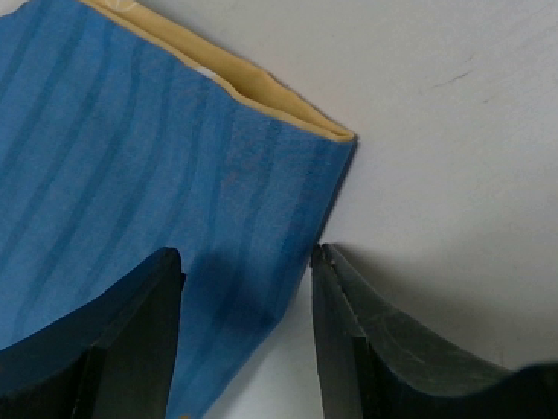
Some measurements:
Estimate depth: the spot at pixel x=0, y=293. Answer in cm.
Its depth is about 19.1 cm.
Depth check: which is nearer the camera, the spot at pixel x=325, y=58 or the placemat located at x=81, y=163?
The spot at pixel x=325, y=58 is closest.
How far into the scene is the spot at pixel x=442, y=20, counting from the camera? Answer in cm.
It's roughly 11.9 cm from the lens.
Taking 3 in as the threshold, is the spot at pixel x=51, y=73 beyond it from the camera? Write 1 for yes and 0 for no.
1
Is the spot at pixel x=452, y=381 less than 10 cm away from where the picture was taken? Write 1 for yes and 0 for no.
1
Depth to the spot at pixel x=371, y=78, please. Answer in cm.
Approximately 13.3 cm.
